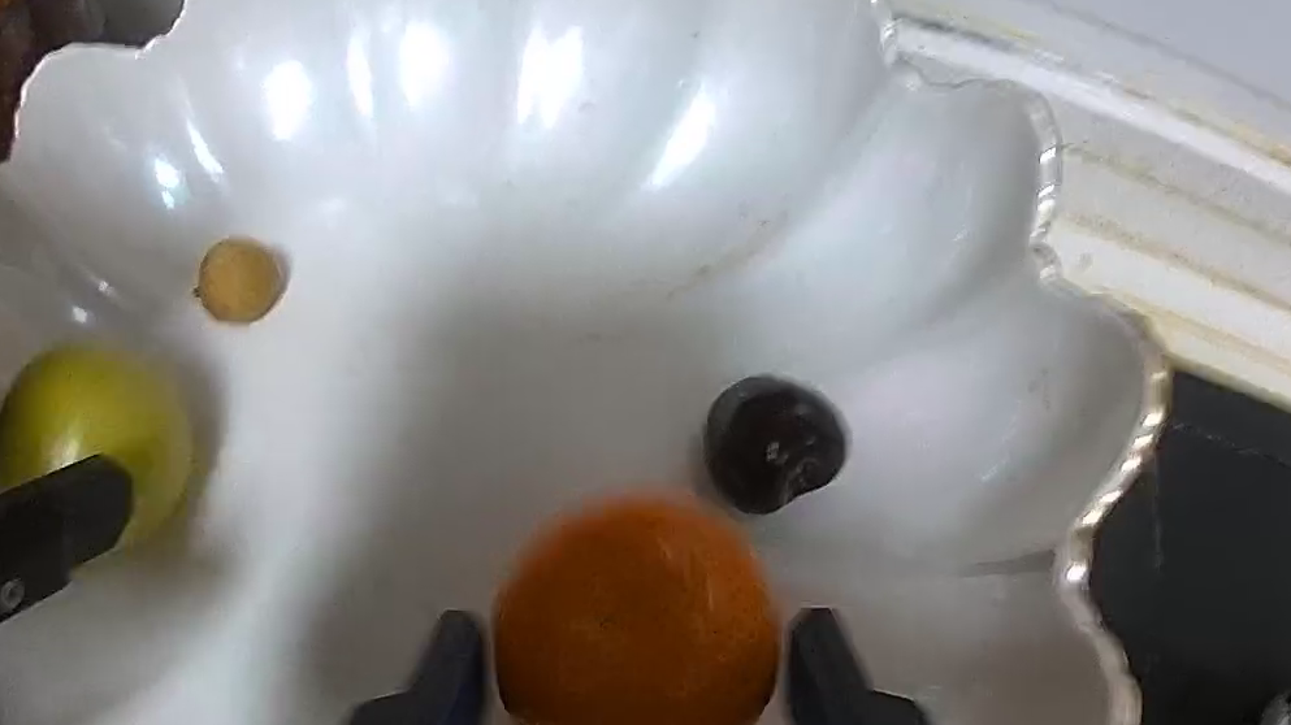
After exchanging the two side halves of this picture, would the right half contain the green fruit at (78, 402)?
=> yes
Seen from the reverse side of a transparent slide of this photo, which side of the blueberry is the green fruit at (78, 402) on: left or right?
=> right
